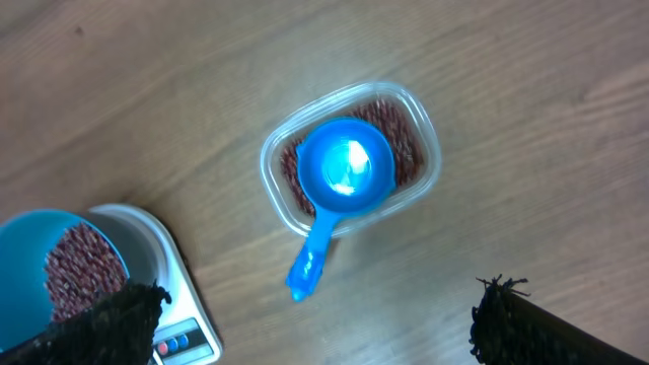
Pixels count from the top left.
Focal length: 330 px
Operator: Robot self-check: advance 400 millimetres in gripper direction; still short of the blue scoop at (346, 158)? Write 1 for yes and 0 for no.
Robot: 0
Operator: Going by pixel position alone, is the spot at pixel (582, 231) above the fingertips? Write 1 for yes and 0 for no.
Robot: 1
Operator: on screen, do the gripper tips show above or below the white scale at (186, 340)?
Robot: above
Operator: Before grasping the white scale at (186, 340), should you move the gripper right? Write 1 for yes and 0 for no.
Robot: 0
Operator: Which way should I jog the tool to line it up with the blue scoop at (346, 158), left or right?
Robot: right
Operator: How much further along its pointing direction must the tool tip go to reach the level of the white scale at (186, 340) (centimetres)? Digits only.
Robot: 20.1
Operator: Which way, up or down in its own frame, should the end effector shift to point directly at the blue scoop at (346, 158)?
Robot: down
